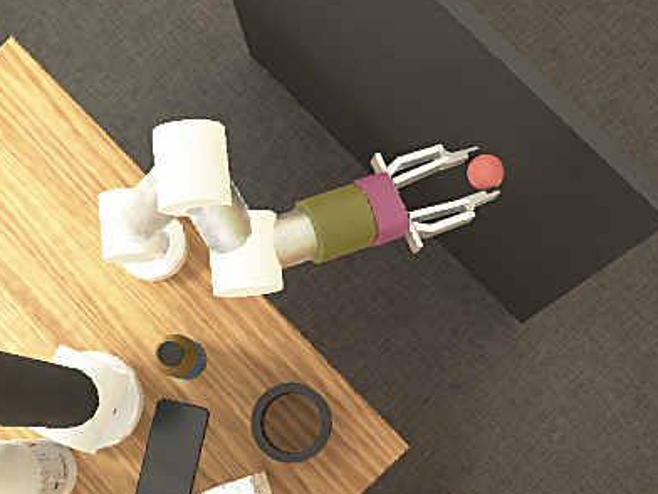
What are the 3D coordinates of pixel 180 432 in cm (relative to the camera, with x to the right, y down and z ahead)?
(-19.2, 23.9, 138.6)

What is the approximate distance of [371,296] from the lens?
221.0cm

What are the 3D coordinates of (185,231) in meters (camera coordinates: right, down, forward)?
(-0.190, -0.021, 1.432)

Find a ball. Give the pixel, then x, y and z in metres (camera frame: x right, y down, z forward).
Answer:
(485, 172), at (0.170, -0.080, 1.193)

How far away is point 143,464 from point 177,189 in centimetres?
50.1

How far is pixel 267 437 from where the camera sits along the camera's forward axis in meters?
1.388

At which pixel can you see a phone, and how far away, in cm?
(172, 459), 138.1 cm

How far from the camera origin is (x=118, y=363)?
1377mm

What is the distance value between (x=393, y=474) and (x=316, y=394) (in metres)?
0.857

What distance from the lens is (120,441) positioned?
4.539ft

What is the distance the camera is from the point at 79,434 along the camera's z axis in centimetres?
126.8

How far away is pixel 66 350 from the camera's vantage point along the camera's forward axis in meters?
1.284

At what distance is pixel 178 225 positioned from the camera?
4.609 feet

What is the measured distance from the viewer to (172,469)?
4.524 feet
